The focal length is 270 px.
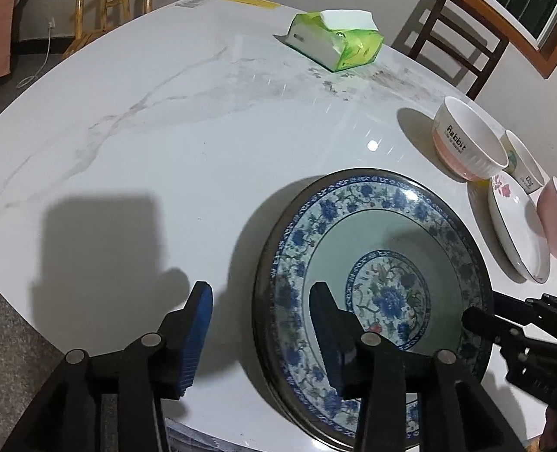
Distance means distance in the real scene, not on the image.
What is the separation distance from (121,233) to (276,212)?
4.31 inches

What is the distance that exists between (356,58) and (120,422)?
418 mm

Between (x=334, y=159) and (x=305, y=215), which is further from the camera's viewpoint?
(x=334, y=159)

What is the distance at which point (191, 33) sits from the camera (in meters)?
0.305

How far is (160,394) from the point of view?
64 mm

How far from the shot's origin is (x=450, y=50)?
0.707 metres

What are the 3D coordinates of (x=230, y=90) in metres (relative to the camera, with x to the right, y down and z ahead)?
(-0.048, -0.140, 0.248)

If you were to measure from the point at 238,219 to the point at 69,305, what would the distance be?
5.10 inches

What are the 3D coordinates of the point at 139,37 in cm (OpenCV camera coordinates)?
(-20.1, -28.0, 28.1)

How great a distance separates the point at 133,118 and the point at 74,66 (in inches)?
7.08

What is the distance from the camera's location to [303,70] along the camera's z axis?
0.995 ft

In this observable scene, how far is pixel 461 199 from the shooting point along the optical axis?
0.261 metres

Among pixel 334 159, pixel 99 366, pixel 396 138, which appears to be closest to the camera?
pixel 99 366

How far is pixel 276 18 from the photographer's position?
400 mm

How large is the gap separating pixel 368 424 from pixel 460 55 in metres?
1.192

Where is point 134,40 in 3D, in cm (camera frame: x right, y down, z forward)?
(-20.5, -27.1, 27.5)

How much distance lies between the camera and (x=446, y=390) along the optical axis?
5.3 cm

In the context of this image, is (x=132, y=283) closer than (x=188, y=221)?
Yes

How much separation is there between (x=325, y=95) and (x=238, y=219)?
0.198 metres

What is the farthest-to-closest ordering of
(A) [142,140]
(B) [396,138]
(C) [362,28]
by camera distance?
(C) [362,28], (B) [396,138], (A) [142,140]

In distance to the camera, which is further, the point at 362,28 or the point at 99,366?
the point at 362,28

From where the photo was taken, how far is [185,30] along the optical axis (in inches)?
12.14

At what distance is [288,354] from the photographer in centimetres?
12.5
